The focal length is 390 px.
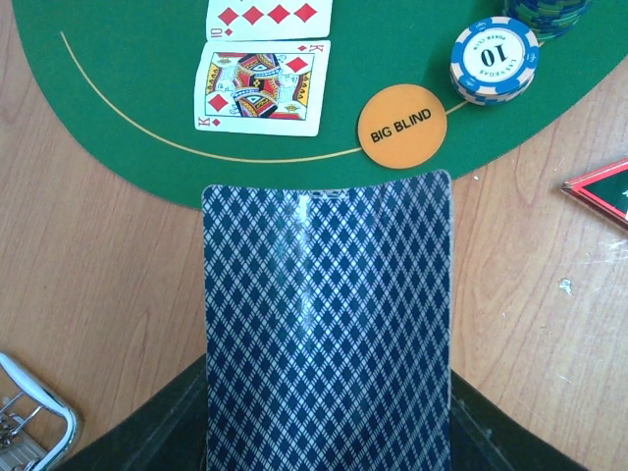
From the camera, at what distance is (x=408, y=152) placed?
0.700 feet

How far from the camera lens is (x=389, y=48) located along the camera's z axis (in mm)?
224

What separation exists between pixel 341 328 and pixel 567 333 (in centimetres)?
16.5

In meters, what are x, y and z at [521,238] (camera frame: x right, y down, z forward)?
(0.110, 0.001, 0.200)

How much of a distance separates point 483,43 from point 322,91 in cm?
9.0

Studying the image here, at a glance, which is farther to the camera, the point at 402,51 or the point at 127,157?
the point at 127,157

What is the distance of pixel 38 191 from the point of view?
0.935ft

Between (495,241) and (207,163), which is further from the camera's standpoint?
(207,163)

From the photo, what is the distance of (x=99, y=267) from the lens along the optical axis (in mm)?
265

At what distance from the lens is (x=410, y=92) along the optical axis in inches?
8.51

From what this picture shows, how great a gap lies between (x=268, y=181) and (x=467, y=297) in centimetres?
13.3

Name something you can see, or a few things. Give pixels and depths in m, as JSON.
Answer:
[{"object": "blue-backed card", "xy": [329, 314], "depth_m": 0.083}]

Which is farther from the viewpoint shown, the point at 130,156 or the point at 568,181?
the point at 130,156

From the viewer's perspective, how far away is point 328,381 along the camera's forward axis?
8.3 cm

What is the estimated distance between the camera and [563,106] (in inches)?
7.80

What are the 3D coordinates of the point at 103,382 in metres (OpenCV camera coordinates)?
(-0.140, 0.098, 0.256)

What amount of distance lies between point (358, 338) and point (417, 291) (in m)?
0.02

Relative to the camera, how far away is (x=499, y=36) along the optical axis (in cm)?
18.7
